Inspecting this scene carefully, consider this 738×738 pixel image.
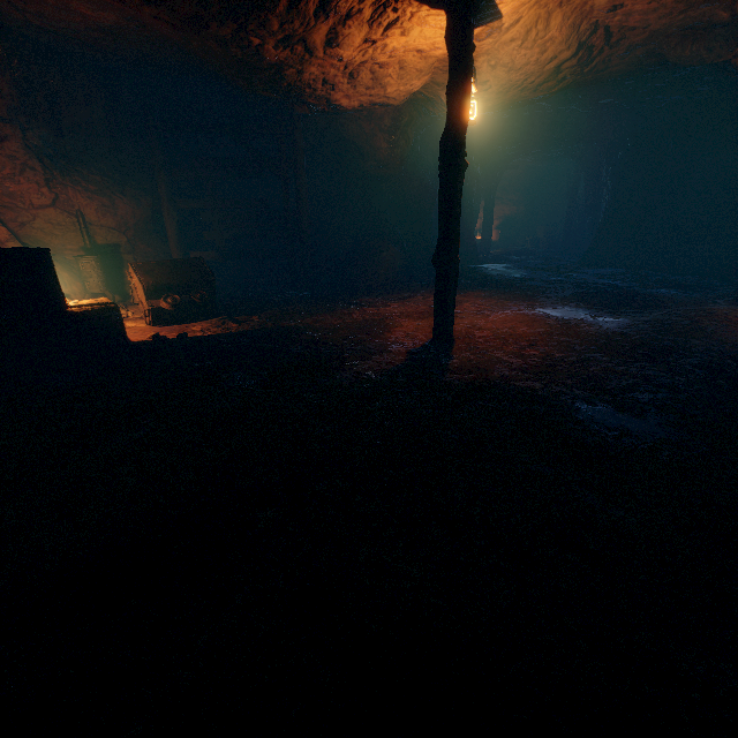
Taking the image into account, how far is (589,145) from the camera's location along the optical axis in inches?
583

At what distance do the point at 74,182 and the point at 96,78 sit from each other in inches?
89.8

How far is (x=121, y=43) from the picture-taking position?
6.77 m

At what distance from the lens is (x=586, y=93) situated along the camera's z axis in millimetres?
10938

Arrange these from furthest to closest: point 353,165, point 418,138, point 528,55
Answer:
point 418,138, point 353,165, point 528,55

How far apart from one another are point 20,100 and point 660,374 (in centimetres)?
1253

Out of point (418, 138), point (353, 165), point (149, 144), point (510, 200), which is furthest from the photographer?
point (510, 200)

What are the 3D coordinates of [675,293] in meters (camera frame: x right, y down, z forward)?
(8.04, -1.98, 9.69)

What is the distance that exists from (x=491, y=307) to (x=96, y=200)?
9.97 m

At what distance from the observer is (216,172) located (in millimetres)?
9703

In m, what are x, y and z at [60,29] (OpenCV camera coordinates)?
(-5.36, -5.90, 6.41)

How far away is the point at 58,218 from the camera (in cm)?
888

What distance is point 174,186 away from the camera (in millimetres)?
10352

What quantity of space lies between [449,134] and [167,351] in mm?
5547

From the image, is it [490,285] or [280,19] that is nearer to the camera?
[280,19]

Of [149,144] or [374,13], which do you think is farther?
[149,144]

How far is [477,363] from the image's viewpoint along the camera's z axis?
5523 millimetres

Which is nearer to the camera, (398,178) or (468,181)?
(398,178)

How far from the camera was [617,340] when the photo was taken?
6164 mm

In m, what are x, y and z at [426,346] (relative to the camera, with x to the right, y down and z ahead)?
(0.98, -0.39, 6.33)

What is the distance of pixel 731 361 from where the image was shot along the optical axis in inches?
211

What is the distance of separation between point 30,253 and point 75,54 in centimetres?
542

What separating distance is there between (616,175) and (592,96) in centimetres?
354
